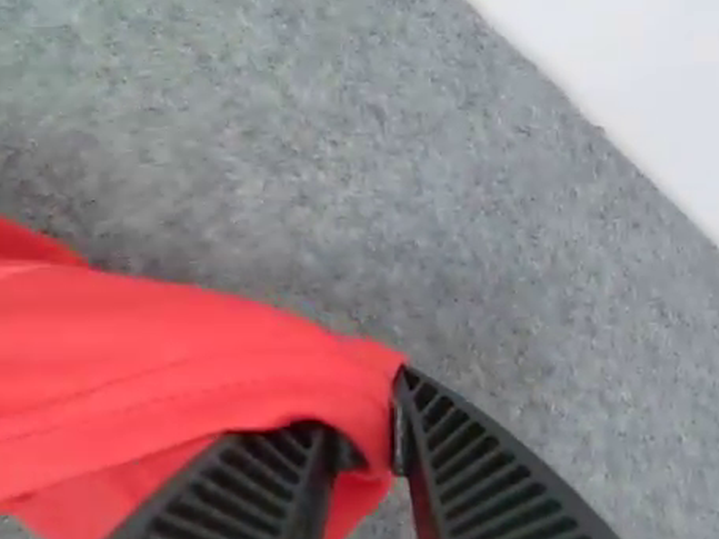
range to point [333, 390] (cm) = 12.4
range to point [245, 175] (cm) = 33.8
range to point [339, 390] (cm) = 12.4
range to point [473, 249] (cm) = 38.2
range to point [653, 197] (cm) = 44.4
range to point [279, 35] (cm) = 35.5
